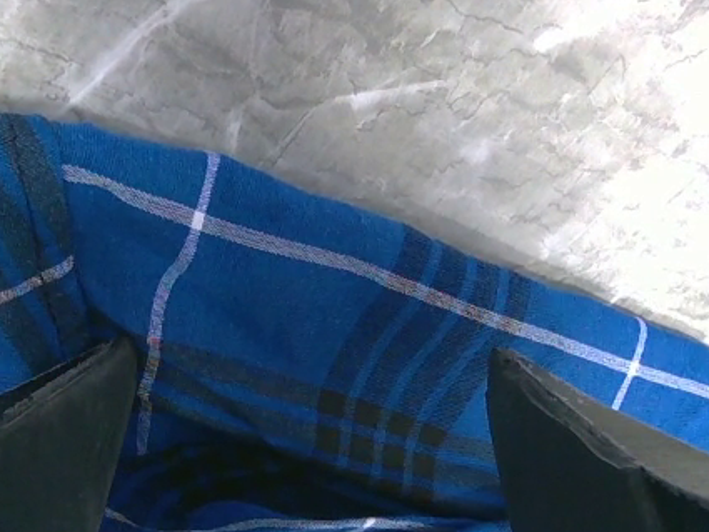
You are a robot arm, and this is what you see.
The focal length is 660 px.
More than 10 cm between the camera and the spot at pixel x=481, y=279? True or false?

true

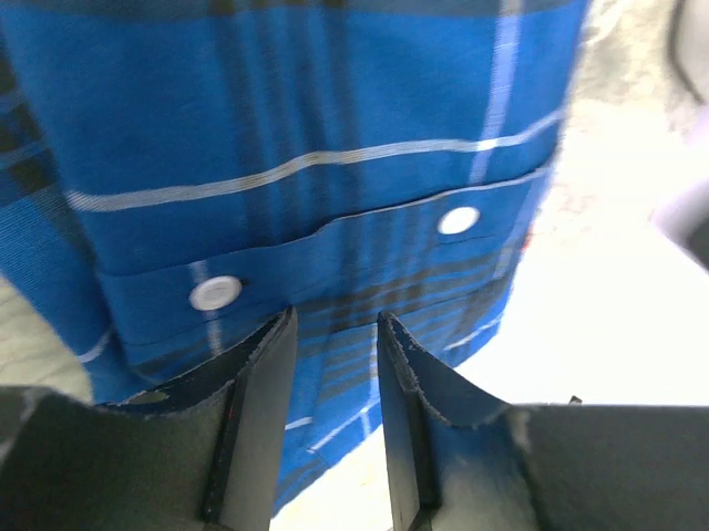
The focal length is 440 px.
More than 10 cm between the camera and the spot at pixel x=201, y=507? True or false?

false

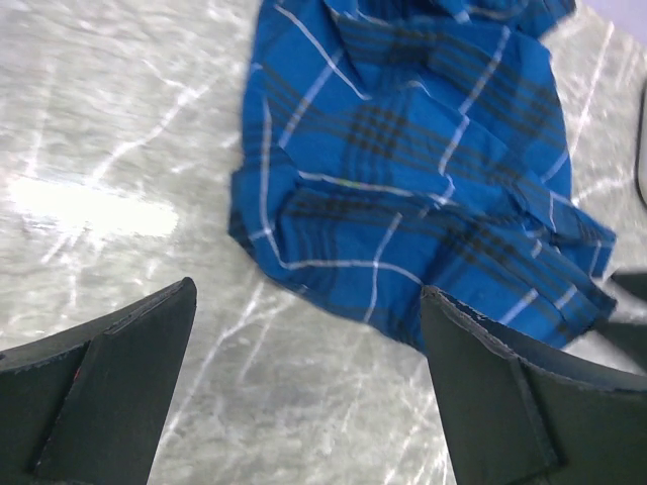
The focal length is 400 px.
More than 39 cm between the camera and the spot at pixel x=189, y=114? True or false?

false

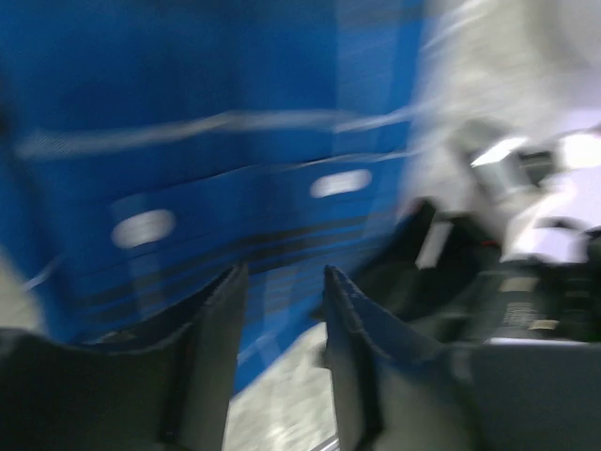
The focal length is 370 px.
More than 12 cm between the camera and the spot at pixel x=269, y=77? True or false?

true

